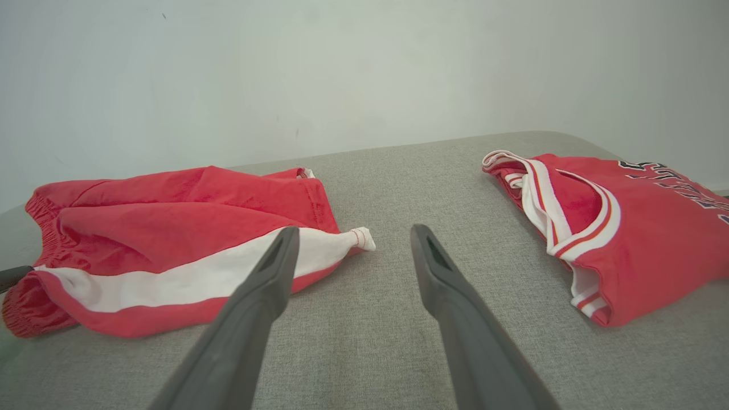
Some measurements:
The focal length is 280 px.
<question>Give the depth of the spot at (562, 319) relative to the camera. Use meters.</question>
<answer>About 0.177 meters.</answer>
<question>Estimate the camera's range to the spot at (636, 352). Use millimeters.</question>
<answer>Somewhere near 157 millimeters.</answer>
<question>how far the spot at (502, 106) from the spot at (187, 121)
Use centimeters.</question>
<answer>Just about 67.5 centimeters.</answer>
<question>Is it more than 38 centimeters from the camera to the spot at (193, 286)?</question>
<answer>no</answer>
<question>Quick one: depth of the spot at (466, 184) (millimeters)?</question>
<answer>Close to 309 millimeters.</answer>
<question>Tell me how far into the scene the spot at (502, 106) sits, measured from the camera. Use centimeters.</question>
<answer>It's 58.3 centimeters away.</answer>
